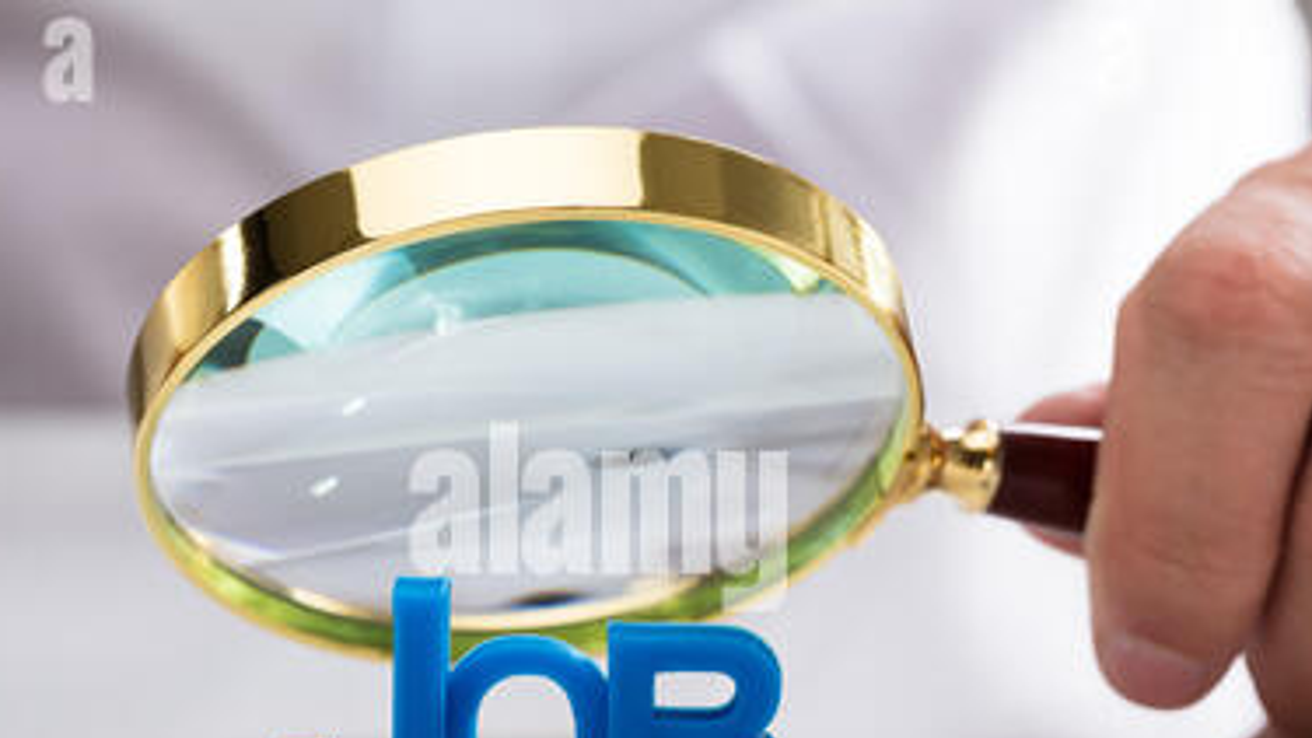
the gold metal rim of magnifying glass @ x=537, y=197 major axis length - 8 centimetres
